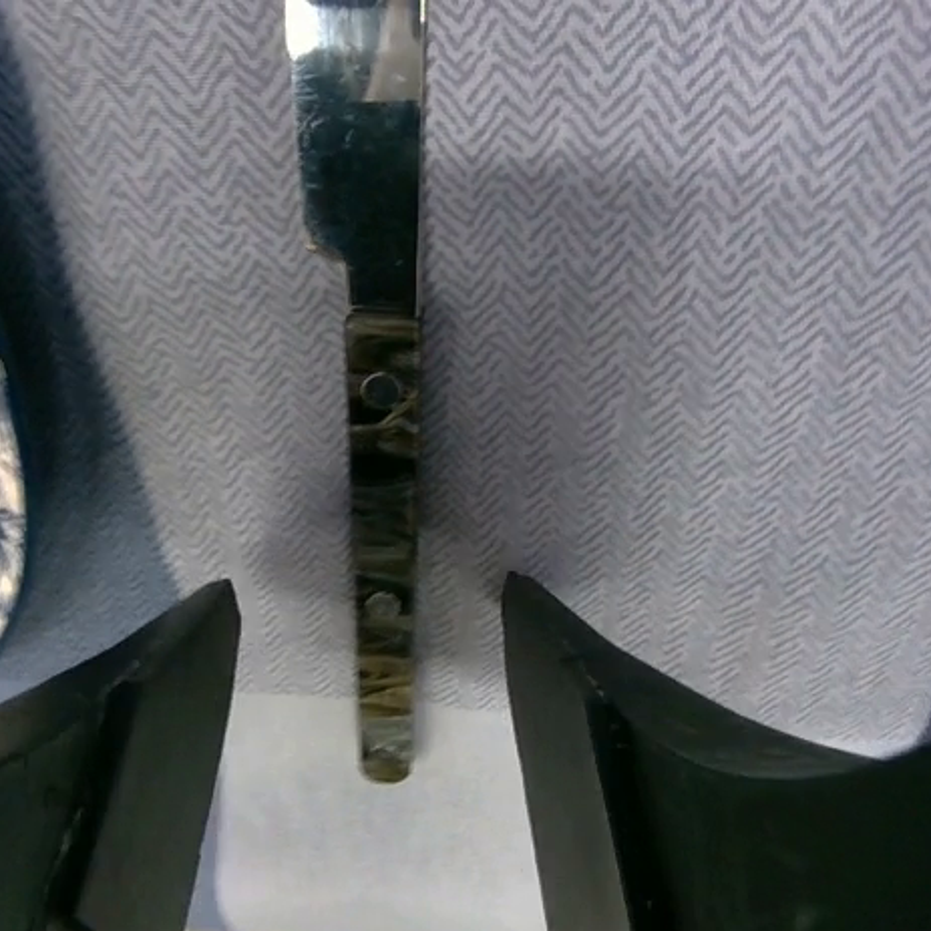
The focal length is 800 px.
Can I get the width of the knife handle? Roughly 1.2 centimeters
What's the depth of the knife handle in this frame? Roughly 12.1 centimeters
